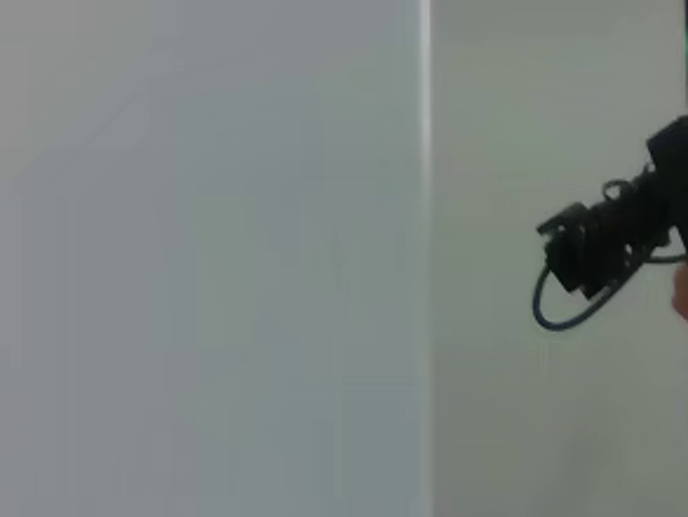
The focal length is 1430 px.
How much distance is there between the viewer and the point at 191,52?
0.84 meters

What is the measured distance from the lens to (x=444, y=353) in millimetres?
1821

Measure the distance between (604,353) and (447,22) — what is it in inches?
19.44

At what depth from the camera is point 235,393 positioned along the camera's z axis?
0.79 metres

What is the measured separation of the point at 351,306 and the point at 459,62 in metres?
1.16

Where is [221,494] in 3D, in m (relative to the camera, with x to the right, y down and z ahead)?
(-0.066, 0.129, 0.781)

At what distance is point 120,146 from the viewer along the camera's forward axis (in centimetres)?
82.8

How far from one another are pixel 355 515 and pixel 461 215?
1115 mm

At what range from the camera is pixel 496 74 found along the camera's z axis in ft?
6.26

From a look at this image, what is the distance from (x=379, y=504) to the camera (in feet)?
2.55

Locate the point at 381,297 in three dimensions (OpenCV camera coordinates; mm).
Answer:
(21, 22, 804)

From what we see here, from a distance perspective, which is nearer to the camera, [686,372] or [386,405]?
[386,405]

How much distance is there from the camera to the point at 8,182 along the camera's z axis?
82.4 cm

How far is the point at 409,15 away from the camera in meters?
0.85

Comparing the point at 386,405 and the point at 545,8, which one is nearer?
the point at 386,405

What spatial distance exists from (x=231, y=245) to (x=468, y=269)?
1.06 meters

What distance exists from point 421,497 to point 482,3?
1.26 metres

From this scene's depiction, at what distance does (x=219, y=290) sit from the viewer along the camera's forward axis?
807mm

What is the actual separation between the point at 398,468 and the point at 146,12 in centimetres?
30.1

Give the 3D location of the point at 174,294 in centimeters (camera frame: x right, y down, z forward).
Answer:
(-9.4, 2.1, 80.7)

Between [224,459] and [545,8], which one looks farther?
[545,8]
